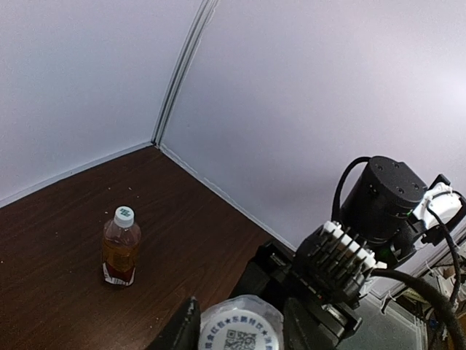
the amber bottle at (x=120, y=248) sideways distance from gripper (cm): left 19.1
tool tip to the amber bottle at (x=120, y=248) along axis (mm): 208
